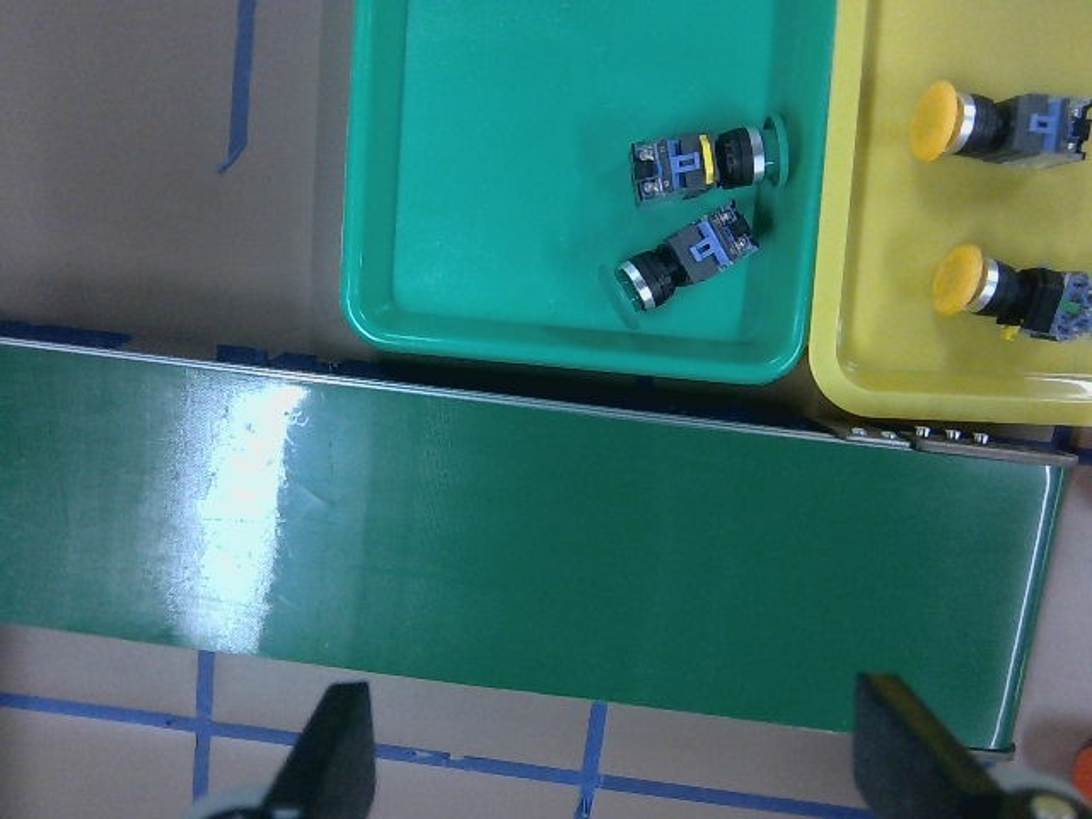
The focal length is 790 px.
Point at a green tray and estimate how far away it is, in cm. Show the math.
Location: (495, 220)
Edges: (349, 166), (819, 193)
Apparent size = √((819 − 349)² + (193 − 166)²) = 471 px
Physical size ≈ 24.8 cm
Depth = focal length × physical size ÷ apparent size = 790 × 24.8 ÷ 471 = 41.6 cm
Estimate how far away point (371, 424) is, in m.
0.395
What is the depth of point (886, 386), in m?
0.425
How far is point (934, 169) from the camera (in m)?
0.430
